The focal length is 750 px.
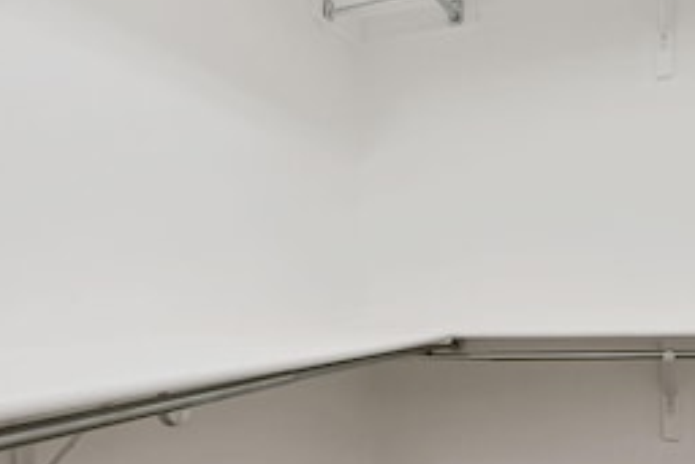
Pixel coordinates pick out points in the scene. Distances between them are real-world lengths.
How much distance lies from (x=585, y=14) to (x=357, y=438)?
1321 mm

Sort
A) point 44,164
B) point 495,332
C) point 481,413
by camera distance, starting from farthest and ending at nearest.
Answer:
1. point 481,413
2. point 495,332
3. point 44,164

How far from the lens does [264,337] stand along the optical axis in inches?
65.7

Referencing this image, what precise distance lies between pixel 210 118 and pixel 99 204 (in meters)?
0.44

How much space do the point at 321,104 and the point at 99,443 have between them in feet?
4.18

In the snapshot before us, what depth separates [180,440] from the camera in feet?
4.46

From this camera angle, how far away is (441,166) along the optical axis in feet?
7.52

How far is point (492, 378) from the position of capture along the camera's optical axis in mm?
2194

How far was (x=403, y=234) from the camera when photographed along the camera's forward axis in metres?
2.31

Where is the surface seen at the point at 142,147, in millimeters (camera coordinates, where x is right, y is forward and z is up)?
(-381, 1353, 150)

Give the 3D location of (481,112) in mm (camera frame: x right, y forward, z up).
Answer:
(365, 2273, 328)

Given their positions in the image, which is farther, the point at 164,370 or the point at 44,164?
the point at 44,164

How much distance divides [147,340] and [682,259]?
1426mm

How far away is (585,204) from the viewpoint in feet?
7.07

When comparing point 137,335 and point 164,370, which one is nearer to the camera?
point 164,370

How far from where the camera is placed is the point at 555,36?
7.30 ft

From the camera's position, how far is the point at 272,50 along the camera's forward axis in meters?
1.91

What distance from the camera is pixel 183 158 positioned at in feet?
4.87

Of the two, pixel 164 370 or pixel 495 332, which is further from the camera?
pixel 495 332

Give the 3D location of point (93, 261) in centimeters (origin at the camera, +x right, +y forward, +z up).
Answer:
(-42, 119, -5)

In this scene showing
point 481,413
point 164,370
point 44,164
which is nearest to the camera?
point 164,370

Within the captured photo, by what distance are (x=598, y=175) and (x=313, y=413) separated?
3.28 ft

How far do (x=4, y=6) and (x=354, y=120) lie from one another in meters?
1.40
